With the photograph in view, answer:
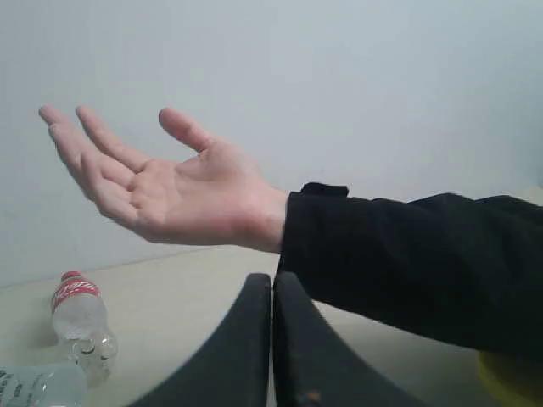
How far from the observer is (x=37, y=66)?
639 millimetres

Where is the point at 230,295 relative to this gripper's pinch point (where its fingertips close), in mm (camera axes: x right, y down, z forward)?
(-57, 120, 468)

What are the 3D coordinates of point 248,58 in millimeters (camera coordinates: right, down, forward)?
(-34, -198, 650)

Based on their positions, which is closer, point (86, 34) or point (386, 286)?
point (386, 286)

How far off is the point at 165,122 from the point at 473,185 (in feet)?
2.012

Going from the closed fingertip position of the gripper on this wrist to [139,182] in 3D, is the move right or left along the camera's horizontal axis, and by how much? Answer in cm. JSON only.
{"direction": "left", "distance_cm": 9.1}

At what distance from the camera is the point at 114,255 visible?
75.5 centimetres

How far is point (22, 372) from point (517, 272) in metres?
0.435

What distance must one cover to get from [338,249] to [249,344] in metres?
0.178

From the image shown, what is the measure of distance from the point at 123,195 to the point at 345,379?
0.783 feet

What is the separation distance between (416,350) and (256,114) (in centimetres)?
41.7

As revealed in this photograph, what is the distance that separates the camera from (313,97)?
0.675m

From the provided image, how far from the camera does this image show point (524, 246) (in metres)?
0.240

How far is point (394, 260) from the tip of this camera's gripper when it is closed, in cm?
14.2

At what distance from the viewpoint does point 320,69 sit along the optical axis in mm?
660

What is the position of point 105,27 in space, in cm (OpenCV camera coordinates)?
(-24.4, -23.6, 62.5)

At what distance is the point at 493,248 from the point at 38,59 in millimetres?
658

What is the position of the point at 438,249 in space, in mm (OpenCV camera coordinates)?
(97, 36, 242)

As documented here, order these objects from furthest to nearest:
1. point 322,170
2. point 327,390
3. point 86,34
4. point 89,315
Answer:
point 322,170, point 86,34, point 89,315, point 327,390

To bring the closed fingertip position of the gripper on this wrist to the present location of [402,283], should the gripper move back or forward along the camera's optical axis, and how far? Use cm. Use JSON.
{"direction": "forward", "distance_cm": 12.4}

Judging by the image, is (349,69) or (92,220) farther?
(92,220)

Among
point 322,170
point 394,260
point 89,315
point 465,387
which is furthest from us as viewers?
point 322,170

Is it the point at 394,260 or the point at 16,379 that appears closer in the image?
the point at 394,260

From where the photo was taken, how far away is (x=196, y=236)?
268 mm

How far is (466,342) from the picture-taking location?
0.257 metres

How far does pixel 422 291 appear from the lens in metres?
0.243

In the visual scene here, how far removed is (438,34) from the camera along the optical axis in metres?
0.649
